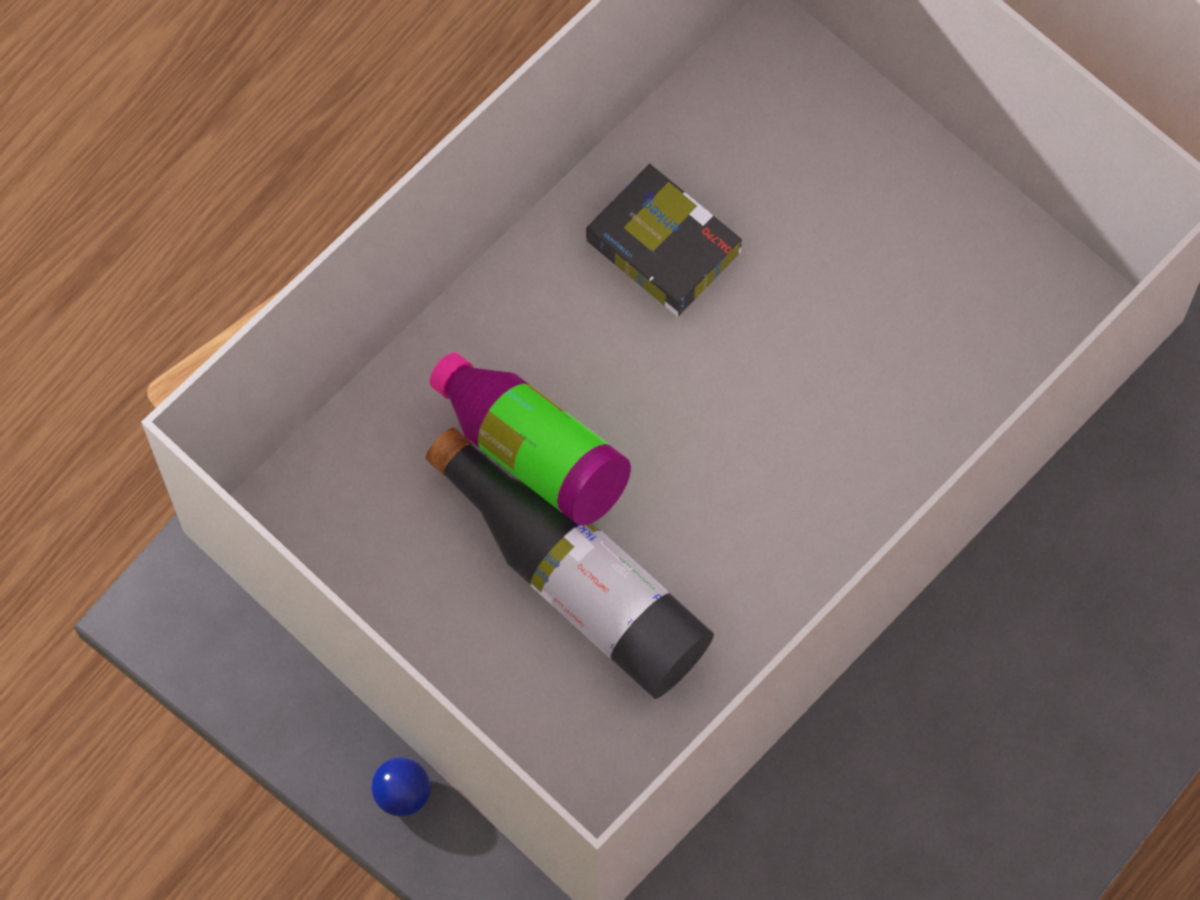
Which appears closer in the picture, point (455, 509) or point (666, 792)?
point (666, 792)

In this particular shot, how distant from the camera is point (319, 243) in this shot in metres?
3.137

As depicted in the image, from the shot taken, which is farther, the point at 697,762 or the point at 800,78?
the point at 800,78

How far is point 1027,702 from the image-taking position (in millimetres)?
2275

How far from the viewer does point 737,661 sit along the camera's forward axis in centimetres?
228.2

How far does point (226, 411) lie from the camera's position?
2.205 meters

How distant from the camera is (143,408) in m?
3.081

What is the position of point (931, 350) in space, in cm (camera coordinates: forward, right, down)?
(236.0, 23.5, -7.0)

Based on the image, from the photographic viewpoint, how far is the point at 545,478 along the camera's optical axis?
2234 mm

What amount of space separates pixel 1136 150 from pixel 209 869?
3.781ft

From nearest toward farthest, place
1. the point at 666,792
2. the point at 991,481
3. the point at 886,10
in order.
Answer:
the point at 666,792 → the point at 991,481 → the point at 886,10

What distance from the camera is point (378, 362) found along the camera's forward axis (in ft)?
7.739

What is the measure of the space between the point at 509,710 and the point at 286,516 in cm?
21.0

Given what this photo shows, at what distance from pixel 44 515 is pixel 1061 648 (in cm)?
112.3

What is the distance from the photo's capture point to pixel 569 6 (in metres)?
3.220

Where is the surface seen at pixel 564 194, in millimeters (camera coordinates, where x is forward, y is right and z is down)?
(2402, -26, -184)

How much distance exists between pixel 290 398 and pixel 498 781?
13.32 inches
